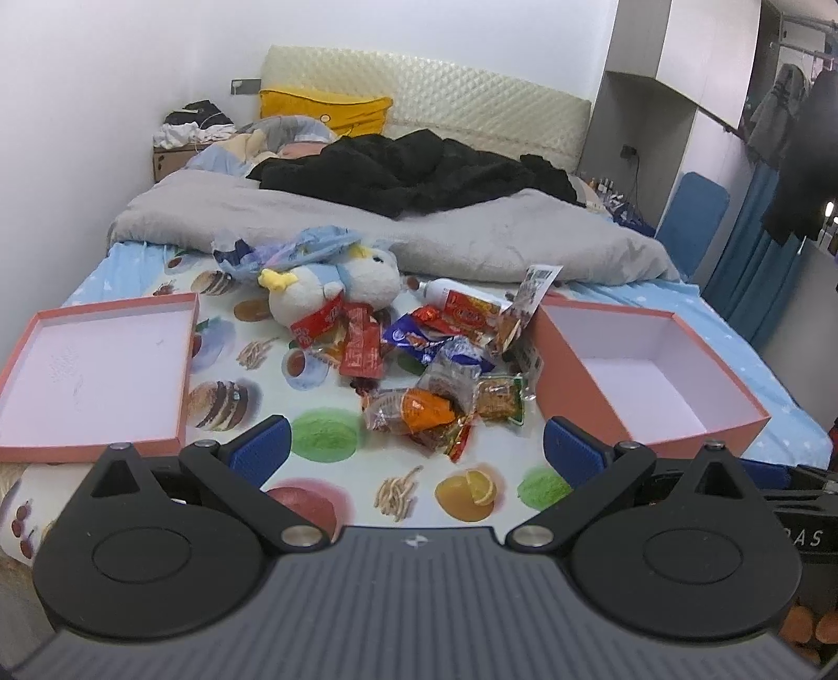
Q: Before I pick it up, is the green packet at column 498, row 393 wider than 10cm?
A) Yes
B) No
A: B
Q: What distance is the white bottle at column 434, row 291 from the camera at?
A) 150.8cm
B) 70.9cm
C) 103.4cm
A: B
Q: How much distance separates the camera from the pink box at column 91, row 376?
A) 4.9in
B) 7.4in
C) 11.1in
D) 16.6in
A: D
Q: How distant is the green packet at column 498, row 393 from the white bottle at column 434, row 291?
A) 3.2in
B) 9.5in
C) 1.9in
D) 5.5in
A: B
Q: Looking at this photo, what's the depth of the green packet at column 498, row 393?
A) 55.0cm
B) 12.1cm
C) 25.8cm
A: A
